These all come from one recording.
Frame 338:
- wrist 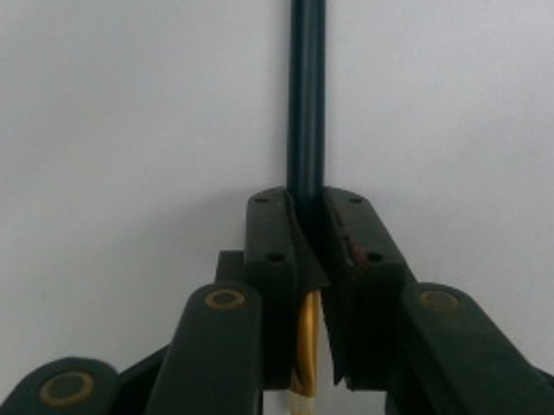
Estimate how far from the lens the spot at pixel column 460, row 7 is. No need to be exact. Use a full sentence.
The spot at pixel column 460, row 7 appears at a camera distance of 10 centimeters.
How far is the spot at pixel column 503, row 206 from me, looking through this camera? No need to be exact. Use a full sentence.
From the viewpoint of this photo, the spot at pixel column 503, row 206 is 11 centimeters away.
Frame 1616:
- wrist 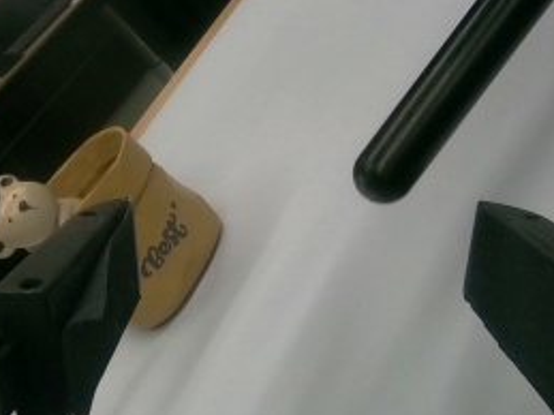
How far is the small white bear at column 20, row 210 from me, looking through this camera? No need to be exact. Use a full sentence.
From the lens, the small white bear at column 20, row 210 is about 18 centimeters away.
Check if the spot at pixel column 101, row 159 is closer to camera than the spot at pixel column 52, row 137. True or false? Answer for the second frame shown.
true
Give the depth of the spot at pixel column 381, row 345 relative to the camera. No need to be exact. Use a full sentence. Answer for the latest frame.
The distance from the camera to the spot at pixel column 381, row 345 is 17 centimeters.
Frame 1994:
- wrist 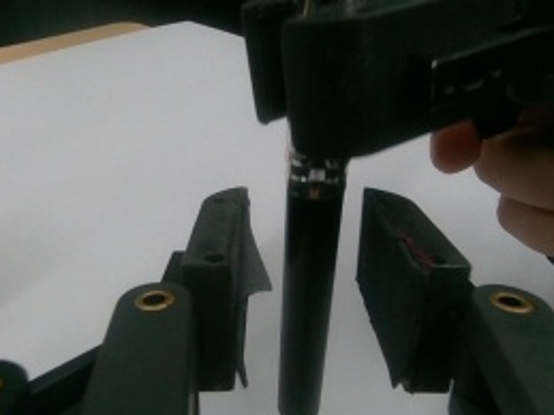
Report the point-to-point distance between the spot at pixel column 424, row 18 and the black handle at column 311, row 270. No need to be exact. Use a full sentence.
As the crow flies, the spot at pixel column 424, row 18 to the black handle at column 311, row 270 is 5 centimeters.
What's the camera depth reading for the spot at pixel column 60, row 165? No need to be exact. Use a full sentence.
Relative to the camera, the spot at pixel column 60, row 165 sits at a depth of 28 centimeters.
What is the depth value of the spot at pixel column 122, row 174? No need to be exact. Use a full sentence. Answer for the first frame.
The estimated depth of the spot at pixel column 122, row 174 from the camera is 10 centimeters.
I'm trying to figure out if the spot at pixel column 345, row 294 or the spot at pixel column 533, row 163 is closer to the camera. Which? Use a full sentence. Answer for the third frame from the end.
The nearer to the camera, of the spot at pixel column 345, row 294 and the spot at pixel column 533, row 163, is the spot at pixel column 345, row 294.
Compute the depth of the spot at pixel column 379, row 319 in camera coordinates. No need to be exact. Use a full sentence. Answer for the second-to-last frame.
Measured from the camera, the spot at pixel column 379, row 319 is 17 centimeters away.
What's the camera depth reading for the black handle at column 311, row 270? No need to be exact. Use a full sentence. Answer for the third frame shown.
Relative to the camera, the black handle at column 311, row 270 sits at a depth of 8 centimeters.
